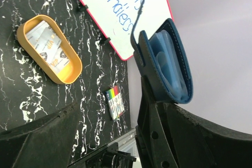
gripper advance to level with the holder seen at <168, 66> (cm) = 1.4
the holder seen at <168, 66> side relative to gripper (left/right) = right
